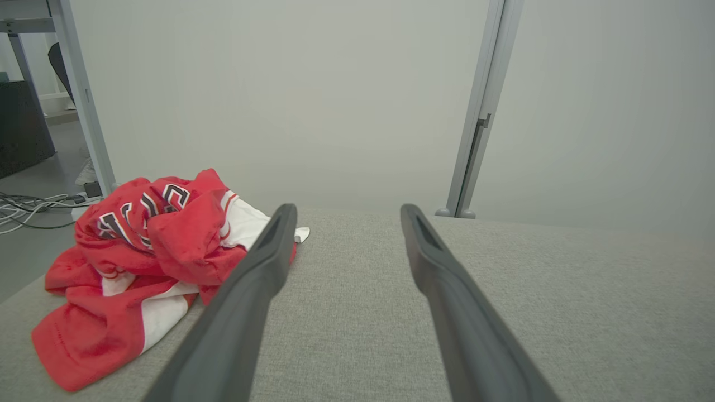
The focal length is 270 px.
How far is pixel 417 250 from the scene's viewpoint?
83 millimetres

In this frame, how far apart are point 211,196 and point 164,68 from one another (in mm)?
590

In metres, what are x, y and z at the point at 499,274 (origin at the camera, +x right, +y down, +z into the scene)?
(0.165, 0.095, 0.316)

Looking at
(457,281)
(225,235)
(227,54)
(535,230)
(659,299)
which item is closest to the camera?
(457,281)

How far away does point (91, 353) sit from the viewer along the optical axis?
19.9 centimetres

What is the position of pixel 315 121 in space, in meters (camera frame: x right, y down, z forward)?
(-0.103, -0.179, 0.679)

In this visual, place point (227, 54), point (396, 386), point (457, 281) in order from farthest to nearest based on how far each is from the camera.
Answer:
point (227, 54) → point (396, 386) → point (457, 281)

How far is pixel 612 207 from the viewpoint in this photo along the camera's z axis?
721 mm

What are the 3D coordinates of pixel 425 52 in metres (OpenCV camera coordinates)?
(0.152, -0.314, 0.601)

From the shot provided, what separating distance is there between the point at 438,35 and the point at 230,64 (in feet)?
1.566

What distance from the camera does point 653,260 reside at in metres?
0.368

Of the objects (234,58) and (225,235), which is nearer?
(225,235)

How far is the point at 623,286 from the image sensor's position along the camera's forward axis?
1.008ft

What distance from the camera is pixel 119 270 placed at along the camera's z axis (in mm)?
241

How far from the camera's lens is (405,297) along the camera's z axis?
278 millimetres

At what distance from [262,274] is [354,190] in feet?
2.218

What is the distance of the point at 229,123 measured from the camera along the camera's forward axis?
27.26 inches

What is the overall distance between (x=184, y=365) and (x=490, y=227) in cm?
45.8

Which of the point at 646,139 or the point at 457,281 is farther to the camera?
the point at 646,139

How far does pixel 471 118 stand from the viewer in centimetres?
65.4

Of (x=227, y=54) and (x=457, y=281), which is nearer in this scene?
(x=457, y=281)

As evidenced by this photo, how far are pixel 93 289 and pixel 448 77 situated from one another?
689 mm

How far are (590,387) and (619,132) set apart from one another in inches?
27.59
